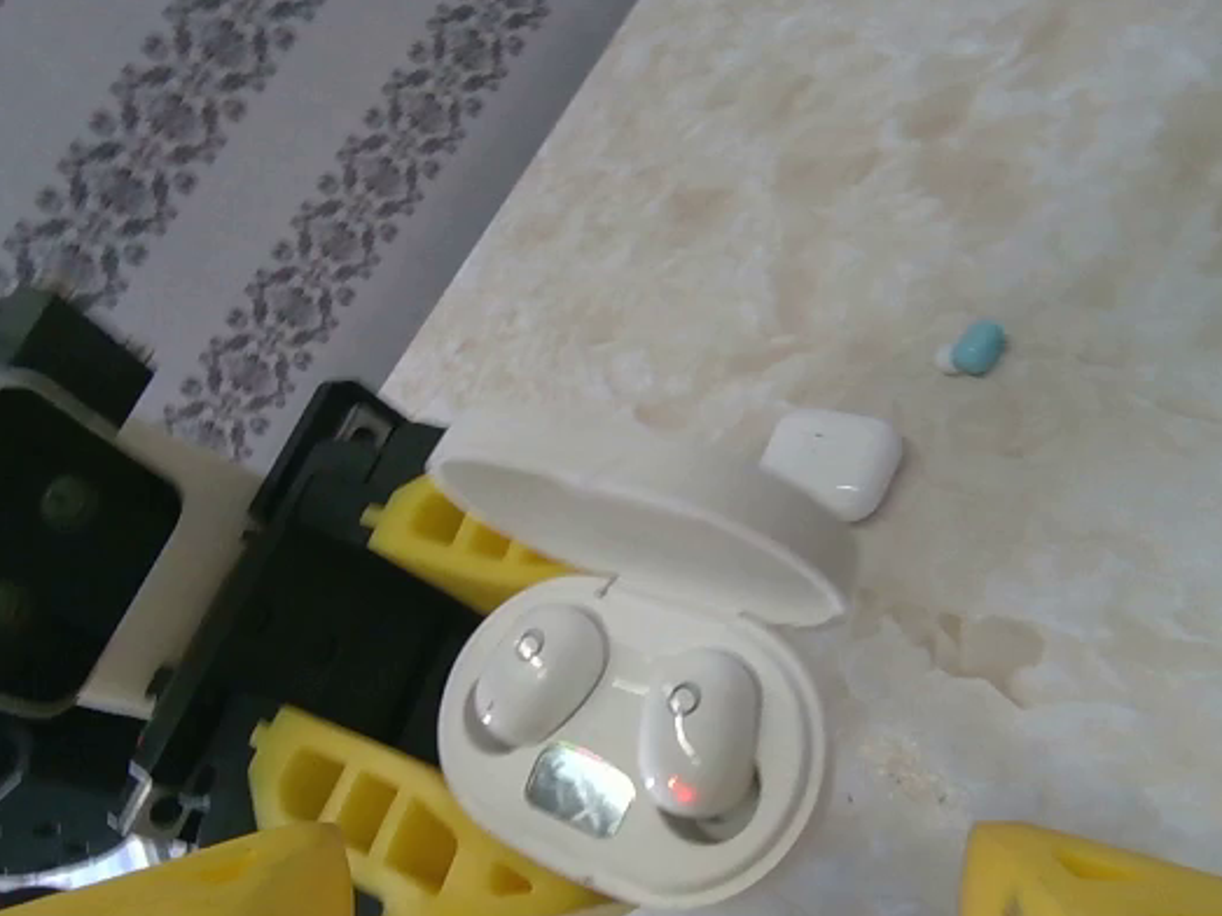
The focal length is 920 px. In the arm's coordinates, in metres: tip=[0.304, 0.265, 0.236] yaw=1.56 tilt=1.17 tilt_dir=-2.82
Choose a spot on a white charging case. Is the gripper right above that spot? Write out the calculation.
White charging case: at (709, 552)
Where the gripper would land: (774, 909)
Error right in the image ≈ 0.007 m, ignoring height (the point only appears left of the landing spot because of the viewpoint)
Error up in the image ≈ 0.036 m
Image right, in the arm's axes = (cos(yaw), sin(yaw)) = (cos(1.56), sin(1.56)) = (0.011, 1.000)
Image up, in the arm's axes = (-sin(yaw), cos(yaw)) = (-1.000, 0.011)
Move = error right * image right + error up * image up = 0.007 * (0.011, 1.000) + 0.036 * (-1.000, 0.011) = (-0.036, 0.007) m
Goal = tip + move = (0.304, 0.265) + (-0.036, 0.007) = (0.268, 0.272) m
Length of the move = sqrt((-0.036)^2 + 0.007^2) = 0.037 m
Lined up (within 0.02 m)? 0.037 >= 0.02, so no
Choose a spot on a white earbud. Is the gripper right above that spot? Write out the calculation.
White earbud: at (699, 720)
Where the gripper would land: (774, 909)
Error right in the image ≈ -0.003 m
Error up in the image ≈ 0.021 m
Image right, in the arm's axes = (cos(yaw), sin(yaw)) = (cos(1.56), sin(1.56)) = (0.011, 1.000)
Image up, in the arm's axes = (-sin(yaw), cos(yaw)) = (-1.000, 0.011)
Move = error right * image right + error up * image up = -0.003 * (0.011, 1.000) + 0.021 * (-1.000, 0.011) = (-0.021, -0.003) m
Goal = tip + move = (0.304, 0.265) + (-0.021, -0.003) = (0.283, 0.262) m
Length of the move = sqrt((-0.021)^2 + (-0.003)^2) = 0.021 m
Lined up (within 0.02 m)? 0.021 >= 0.02, so no
